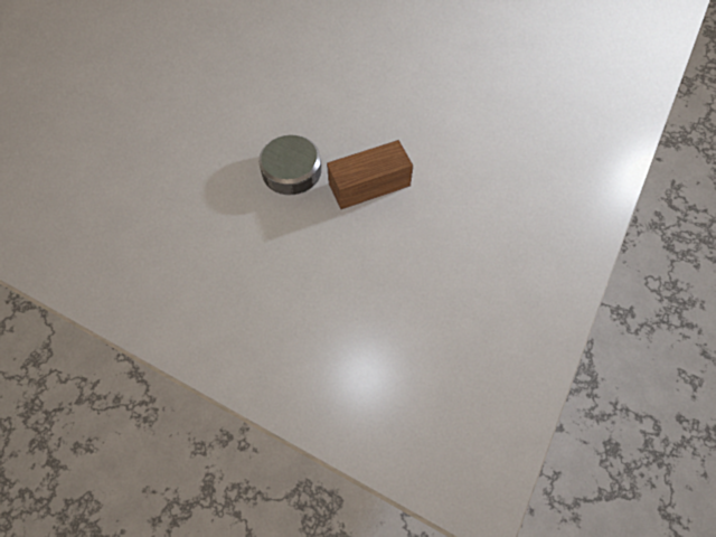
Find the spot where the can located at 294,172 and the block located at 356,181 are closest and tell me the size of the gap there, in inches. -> 0.5 inches
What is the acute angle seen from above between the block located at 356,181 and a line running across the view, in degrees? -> 22°
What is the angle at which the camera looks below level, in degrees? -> 62°
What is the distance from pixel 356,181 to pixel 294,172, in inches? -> 3.4 inches
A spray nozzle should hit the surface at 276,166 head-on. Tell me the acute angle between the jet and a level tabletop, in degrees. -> 90°
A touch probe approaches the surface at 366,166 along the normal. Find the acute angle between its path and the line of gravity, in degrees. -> 0°
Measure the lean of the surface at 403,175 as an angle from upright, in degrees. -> 1°
